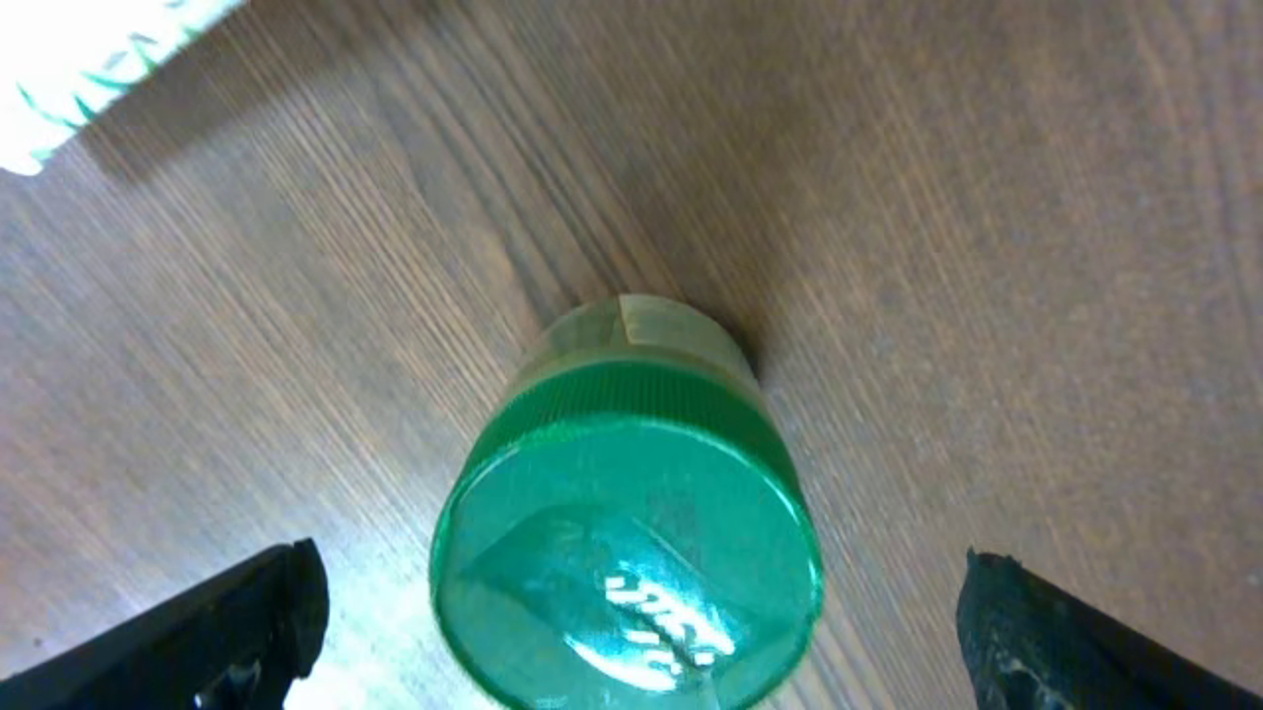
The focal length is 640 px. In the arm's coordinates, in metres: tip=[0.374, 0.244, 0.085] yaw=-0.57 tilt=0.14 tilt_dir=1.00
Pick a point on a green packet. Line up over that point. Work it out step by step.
Green packet: pixel (81, 46)
Where the gripper would land: (624, 554)
Gap right in the picture ≈ -0.121 m
Gap up in the picture ≈ 0.084 m
Picture right, in the arm's axes = (cos(yaw), sin(yaw)) = (cos(-0.57), sin(-0.57)) = (0.842, -0.540)
Picture up, in the arm's axes = (-sin(yaw), cos(yaw)) = (0.540, 0.842)
Move = gap right × picture right + gap up × picture up = -0.121 × (0.842, -0.540) + 0.084 × (0.540, 0.842) = (-0.057, 0.136) m
New position = tip + move = (0.374, 0.244) + (-0.057, 0.136) = (0.317, 0.380) m
Distance to move = √((-0.057)² + 0.136²) = 0.147 m
Lined up before the move (within 0.02 m)? 0.147 ≥ 0.02, so no
